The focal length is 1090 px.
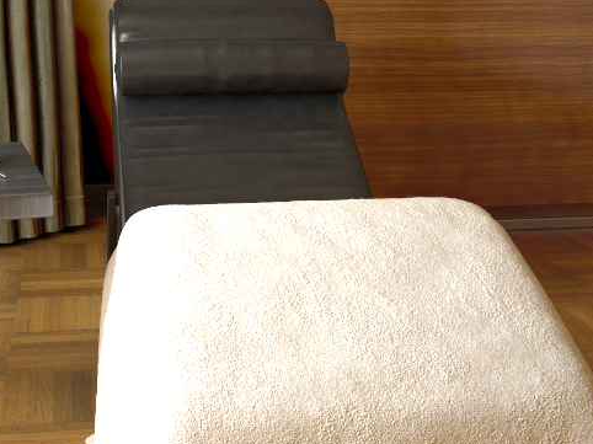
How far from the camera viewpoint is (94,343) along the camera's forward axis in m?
2.59

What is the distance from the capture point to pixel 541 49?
3533mm

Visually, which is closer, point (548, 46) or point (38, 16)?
point (38, 16)

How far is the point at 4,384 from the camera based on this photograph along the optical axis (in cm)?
235

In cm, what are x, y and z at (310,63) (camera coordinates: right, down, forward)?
(3, -38, 261)

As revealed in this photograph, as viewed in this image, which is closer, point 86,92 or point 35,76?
point 35,76

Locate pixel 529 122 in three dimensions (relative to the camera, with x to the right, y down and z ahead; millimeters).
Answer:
(759, -328, 3588)

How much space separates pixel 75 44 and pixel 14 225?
2.00ft

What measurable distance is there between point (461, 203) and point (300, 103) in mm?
924

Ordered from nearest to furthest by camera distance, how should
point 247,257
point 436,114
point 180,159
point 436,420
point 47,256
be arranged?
point 436,420
point 247,257
point 180,159
point 47,256
point 436,114

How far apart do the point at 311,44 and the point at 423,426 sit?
1.40m

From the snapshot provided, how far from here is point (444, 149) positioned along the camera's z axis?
355 centimetres

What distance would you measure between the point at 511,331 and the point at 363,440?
0.94 feet

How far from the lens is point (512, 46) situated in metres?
3.51

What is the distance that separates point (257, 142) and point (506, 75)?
1.26 meters

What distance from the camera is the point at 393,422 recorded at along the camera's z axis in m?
1.41

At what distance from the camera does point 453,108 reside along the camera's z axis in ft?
11.6

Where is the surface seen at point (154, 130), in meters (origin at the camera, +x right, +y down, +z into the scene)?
(-0.34, -0.22, 2.55)

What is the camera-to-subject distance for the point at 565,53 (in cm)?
355

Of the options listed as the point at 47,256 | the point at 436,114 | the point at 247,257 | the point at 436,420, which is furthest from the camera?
the point at 436,114

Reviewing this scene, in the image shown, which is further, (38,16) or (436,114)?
(436,114)

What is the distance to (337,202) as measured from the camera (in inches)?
72.5

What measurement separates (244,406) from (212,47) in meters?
1.36
